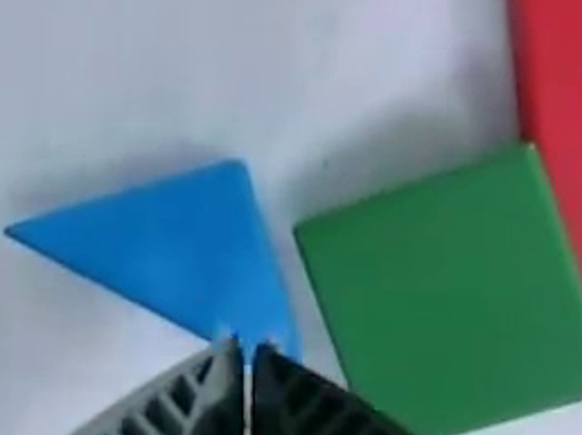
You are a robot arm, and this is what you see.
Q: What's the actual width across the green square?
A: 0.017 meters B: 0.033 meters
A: B
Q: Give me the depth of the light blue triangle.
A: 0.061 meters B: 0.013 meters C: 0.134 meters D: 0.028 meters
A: C
